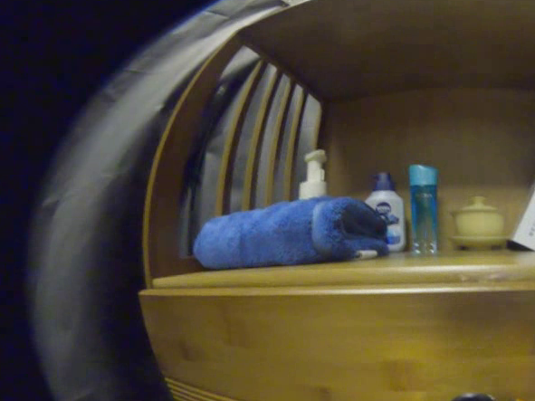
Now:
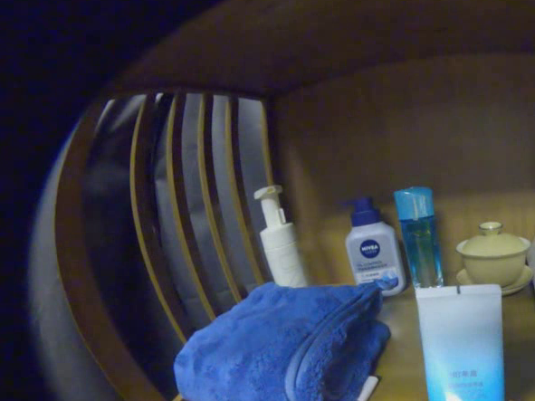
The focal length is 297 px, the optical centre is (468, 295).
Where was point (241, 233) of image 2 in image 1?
[289, 192]
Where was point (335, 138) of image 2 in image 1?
[370, 140]
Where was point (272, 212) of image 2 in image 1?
[314, 170]
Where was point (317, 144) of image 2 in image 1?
[356, 142]
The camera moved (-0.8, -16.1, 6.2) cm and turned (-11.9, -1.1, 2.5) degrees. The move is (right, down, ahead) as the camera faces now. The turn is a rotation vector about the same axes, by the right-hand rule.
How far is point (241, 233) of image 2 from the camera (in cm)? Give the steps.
In image 1: (289, 192)
Lens distortion: too large to triangulate
Depth by eye ≈ 27.4 cm
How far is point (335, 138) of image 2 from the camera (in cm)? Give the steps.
In image 1: (370, 140)
Lens distortion: too large to triangulate
Depth by eye ≈ 31.2 cm
